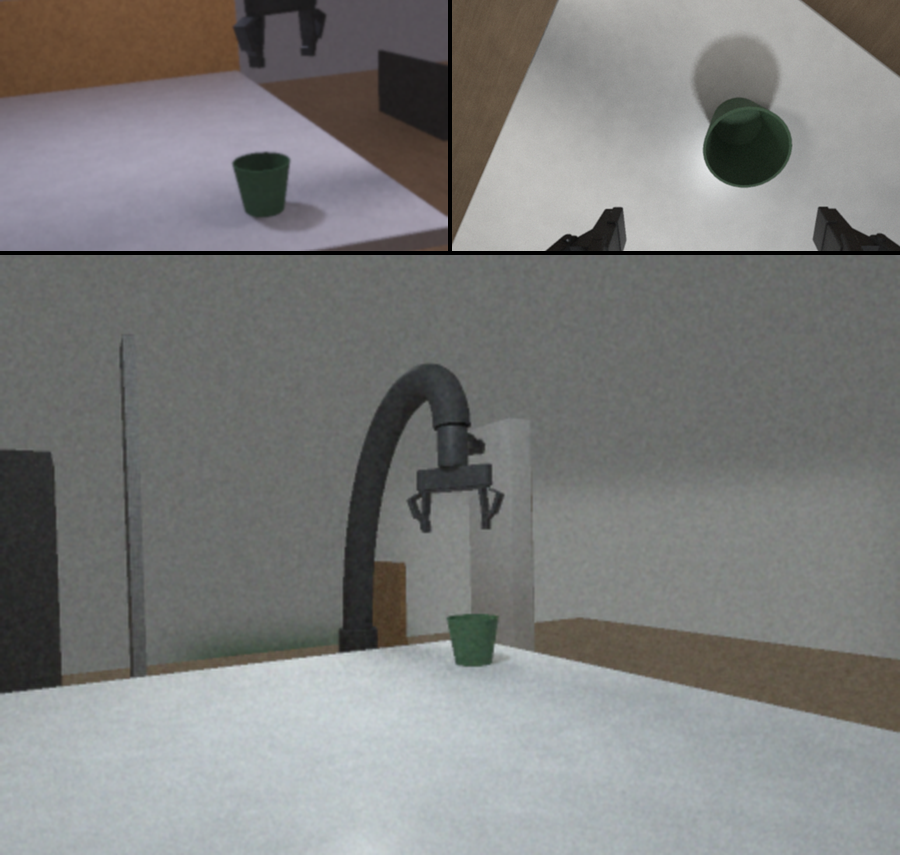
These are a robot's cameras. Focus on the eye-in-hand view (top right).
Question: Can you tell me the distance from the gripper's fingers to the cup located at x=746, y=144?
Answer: ~23.7 centimeters

